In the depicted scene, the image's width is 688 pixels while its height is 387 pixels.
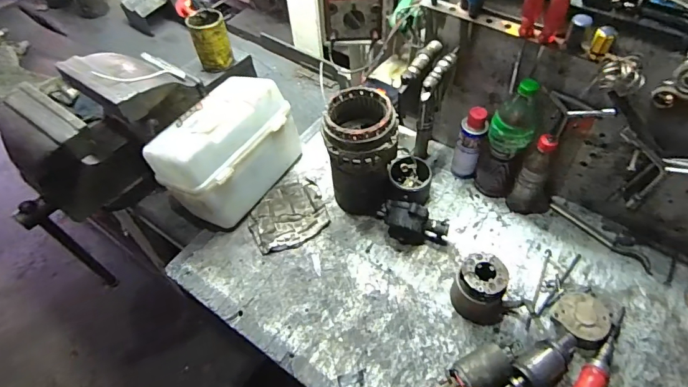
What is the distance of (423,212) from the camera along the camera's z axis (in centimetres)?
76.3

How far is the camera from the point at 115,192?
0.896 meters

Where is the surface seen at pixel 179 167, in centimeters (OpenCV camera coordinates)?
(-28.6, -4.6, 72.8)

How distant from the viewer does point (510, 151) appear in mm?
746

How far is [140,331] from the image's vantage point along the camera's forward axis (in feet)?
5.028

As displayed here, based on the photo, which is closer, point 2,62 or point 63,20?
point 2,62

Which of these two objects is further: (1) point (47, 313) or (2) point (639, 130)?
(1) point (47, 313)

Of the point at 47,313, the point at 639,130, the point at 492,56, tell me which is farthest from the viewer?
the point at 47,313

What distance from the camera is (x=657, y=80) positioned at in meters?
0.575

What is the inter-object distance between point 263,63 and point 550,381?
1.035 m

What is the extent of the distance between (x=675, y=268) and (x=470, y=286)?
0.439 metres

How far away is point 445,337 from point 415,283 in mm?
106

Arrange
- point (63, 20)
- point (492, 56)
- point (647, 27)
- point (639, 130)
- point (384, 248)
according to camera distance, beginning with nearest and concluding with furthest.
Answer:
point (647, 27)
point (639, 130)
point (492, 56)
point (384, 248)
point (63, 20)

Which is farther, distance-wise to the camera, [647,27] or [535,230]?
[535,230]

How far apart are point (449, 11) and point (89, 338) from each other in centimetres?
160.7

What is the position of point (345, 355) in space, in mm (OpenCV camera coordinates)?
(3, 269, 696)

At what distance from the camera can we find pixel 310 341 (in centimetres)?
71.6

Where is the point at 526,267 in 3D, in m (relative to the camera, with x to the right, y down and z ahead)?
(0.341, 0.136, 0.767)

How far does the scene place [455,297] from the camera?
28.85 inches

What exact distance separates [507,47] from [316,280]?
20.84 inches

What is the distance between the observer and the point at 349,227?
84.2 cm

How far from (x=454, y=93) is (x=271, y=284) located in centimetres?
51.8

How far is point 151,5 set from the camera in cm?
129.4
